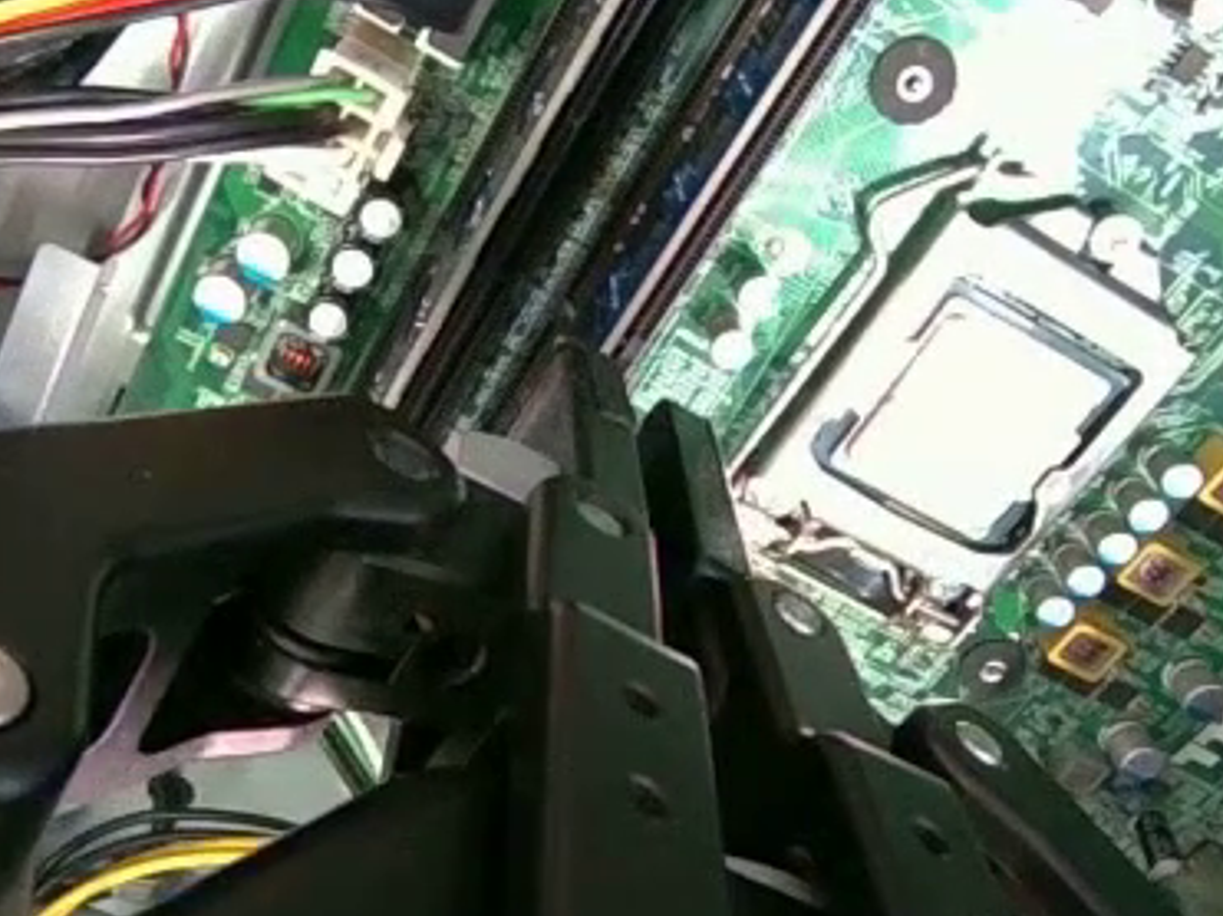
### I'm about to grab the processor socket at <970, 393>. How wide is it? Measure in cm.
6.5

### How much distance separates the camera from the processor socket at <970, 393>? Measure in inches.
7.9

